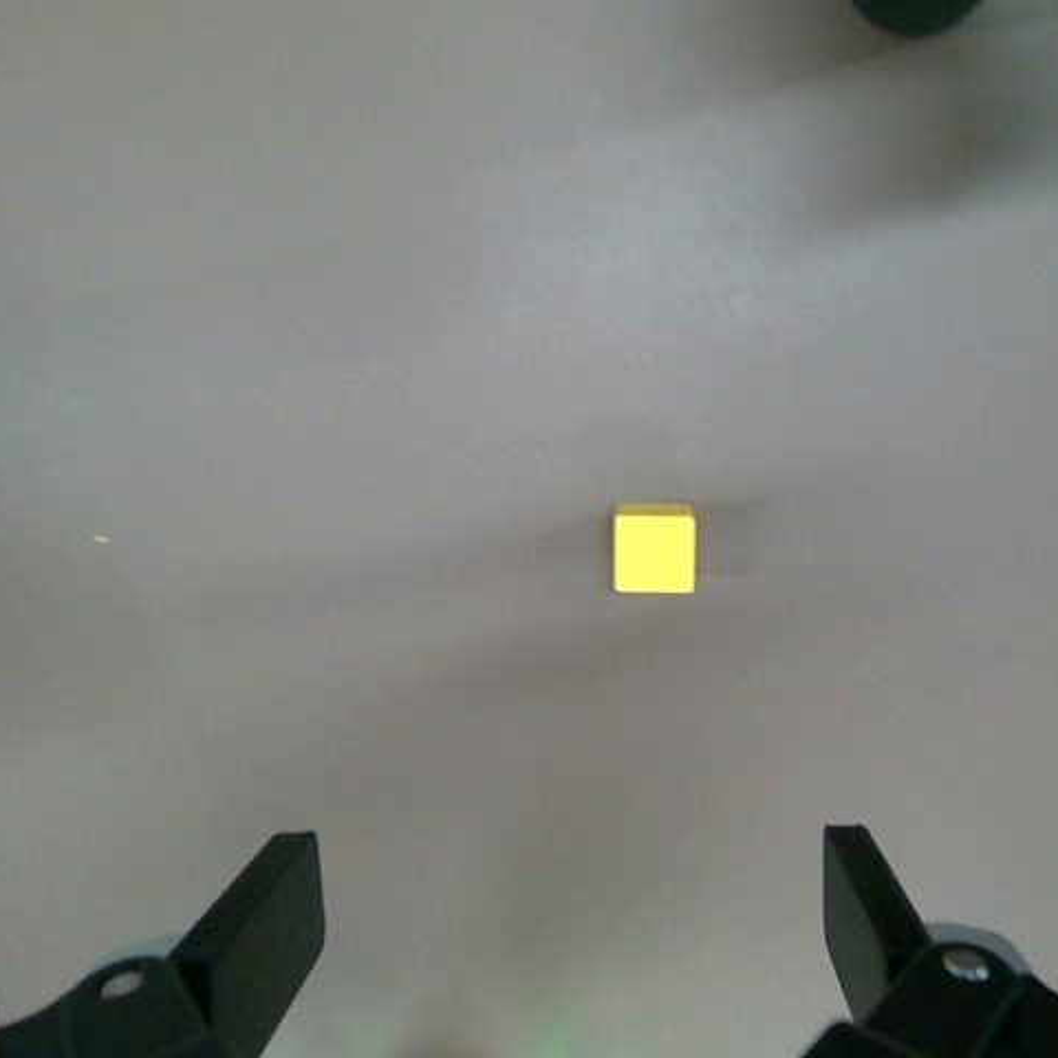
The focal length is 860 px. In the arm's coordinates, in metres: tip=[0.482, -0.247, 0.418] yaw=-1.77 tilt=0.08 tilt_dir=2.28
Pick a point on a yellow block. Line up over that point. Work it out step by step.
Yellow block: pixel (655, 534)
Spot straight below the gripper: (634, 522)
Error right in the image ≈ 0.014 m
Error up in the image ≈ -0.007 m
Image right, in the arm's axes = (cos(yaw), sin(yaw)) = (cos(-1.77), sin(-1.77)) = (-0.198, -0.980)
Image up, in the arm's axes = (-sin(yaw), cos(yaw)) = (0.980, -0.198)
Move = error right × image right + error up × image up = 0.014 × (-0.198, -0.980) + (-0.007) × (0.980, -0.198) = (-0.010, -0.012) m
Goal = tip + move = (0.482, -0.247) + (-0.010, -0.012) = (0.472, -0.259) m
Distance to move = √((-0.010)² + (-0.012)²) = 0.016 m
Lined up before moving (within 0.02 m)? 0.016 < 0.02, so yes
